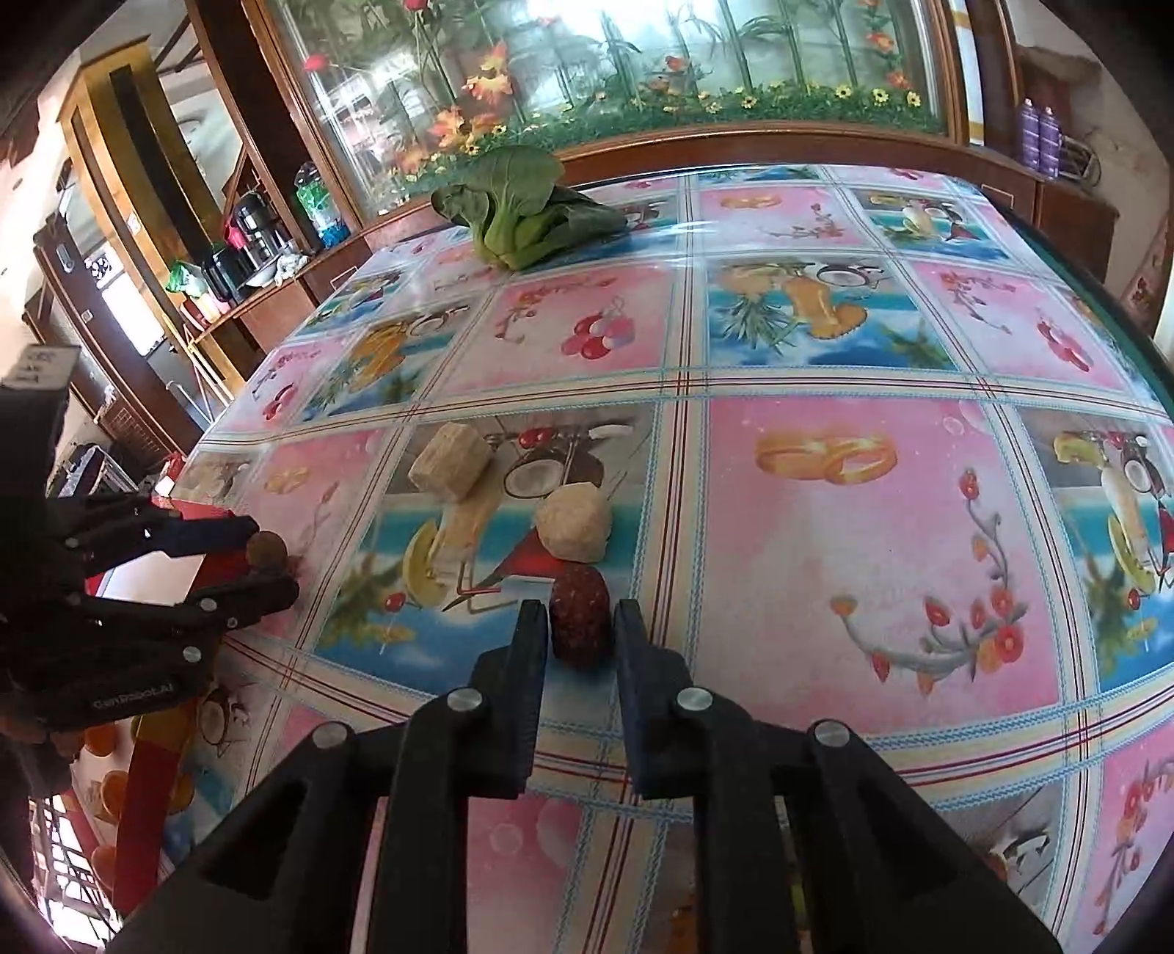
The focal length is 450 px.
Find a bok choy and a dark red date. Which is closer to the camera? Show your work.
Bok choy: pixel (524, 213), depth ≈ 29.4 cm
Dark red date: pixel (579, 600), depth ≈ 11.9 cm
Depths: 11.9 < 29.4
Closer: dark red date
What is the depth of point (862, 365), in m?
0.17
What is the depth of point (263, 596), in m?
0.15
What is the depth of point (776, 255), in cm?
24.6
